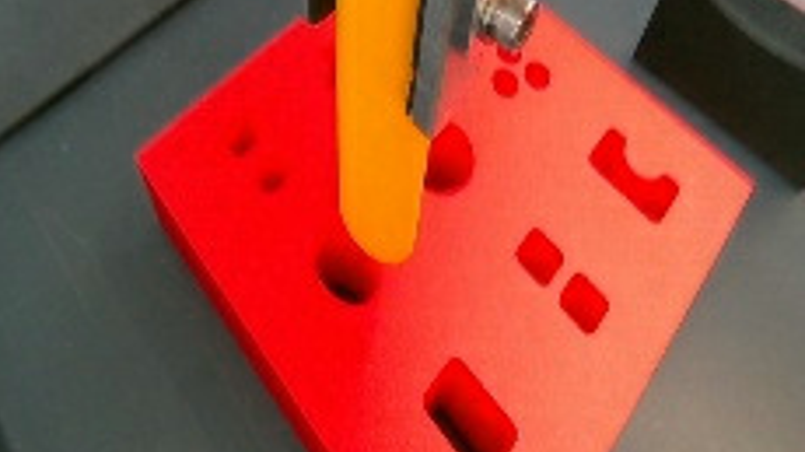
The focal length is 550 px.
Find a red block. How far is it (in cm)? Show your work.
Pixel: (463, 397)
Edges: (288, 408), (661, 106)
Size in pixels = sqrt((661 - 288)^2 + (408 - 106)^2) = 480 px
True size ≈ 23.2 cm
Distance = focal length * true size / size in pixels = 550 * 23.2 / 480 = 26.6 cm
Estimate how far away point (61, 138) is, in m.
0.345
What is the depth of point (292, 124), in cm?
29.2
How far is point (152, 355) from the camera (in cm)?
28.4
